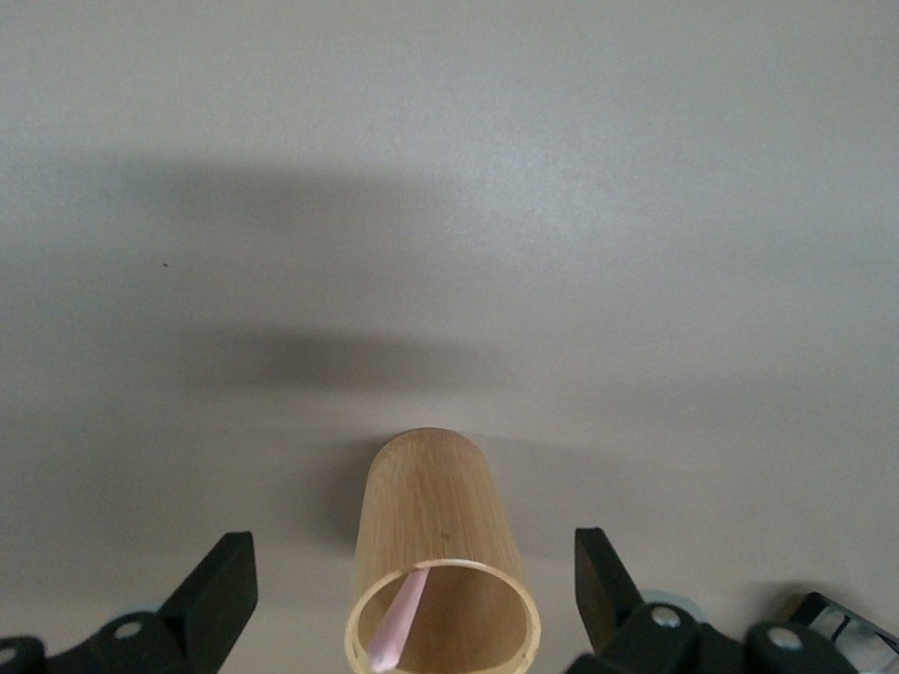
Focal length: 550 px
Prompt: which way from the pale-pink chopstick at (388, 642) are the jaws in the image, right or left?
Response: Right

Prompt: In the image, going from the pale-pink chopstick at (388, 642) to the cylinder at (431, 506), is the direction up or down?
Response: Up

